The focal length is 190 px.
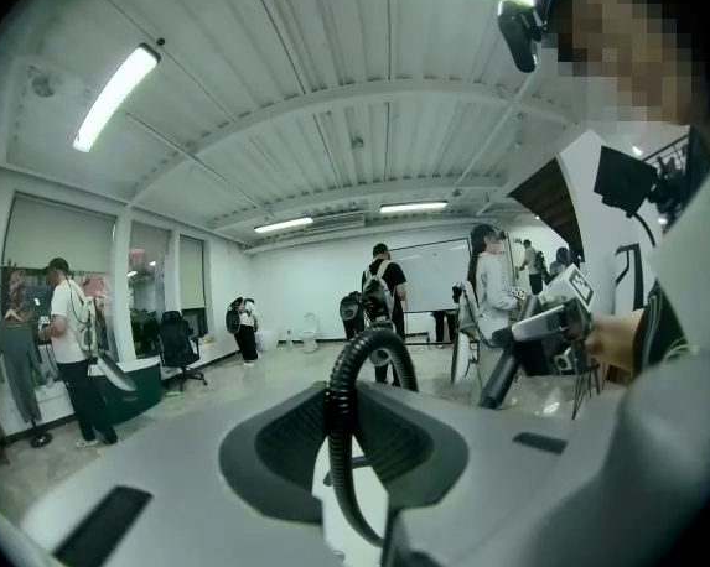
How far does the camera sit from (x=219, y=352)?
9.996ft

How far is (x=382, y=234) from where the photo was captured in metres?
4.147

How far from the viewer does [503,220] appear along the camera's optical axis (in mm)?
3652

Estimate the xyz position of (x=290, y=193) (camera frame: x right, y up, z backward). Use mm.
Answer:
(-1023, 1471, -2763)

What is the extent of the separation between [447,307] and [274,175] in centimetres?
287.1

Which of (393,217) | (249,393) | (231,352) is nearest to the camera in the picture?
(249,393)

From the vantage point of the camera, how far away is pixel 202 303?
2996 mm

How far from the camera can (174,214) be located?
7.072 ft

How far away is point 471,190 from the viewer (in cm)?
293.6

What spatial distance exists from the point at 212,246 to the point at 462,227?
5461 mm

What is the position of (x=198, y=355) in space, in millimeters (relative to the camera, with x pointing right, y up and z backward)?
(-2310, -1073, -2123)

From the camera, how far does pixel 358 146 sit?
1913 mm

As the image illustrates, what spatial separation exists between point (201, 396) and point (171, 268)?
2.125 meters

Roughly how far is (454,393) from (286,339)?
3719 millimetres

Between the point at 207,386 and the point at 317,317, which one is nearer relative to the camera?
the point at 207,386

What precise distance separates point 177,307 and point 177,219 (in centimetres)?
147.2

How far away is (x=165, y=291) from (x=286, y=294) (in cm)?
255.8

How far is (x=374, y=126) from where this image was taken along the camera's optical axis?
1.648 metres

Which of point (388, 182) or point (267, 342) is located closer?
point (388, 182)

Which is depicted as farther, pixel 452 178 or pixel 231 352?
pixel 231 352

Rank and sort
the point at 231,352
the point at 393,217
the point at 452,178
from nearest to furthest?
the point at 452,178 < the point at 231,352 < the point at 393,217

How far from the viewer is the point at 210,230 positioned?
2.920m

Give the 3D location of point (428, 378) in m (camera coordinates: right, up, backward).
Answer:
(0.918, -1.160, -2.087)
